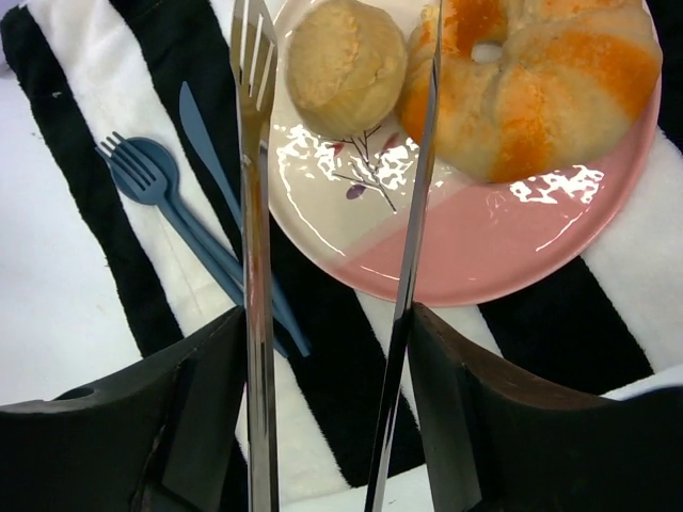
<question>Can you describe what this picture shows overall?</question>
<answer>A gripper's two dark jaws reach in from the bottom, with a metal fork by the left jaw and a shiny metal knife-like piece by the right one. Beyond them, a plate holding two bread-like items sits on a striped cloth. A small set of plastic-looking cutlery lies to the left of the plate.</answer>
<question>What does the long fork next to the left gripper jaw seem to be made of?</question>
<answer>It seems to be made of shiny metal.</answer>
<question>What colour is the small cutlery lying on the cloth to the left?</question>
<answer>Greyish blue</answer>
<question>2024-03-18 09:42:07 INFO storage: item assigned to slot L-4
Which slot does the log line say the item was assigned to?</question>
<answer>The item was assigned to slot L-4.</answer>
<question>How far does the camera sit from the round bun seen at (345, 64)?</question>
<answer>7.8 inches</answer>
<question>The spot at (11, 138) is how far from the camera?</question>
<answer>12.5 inches</answer>
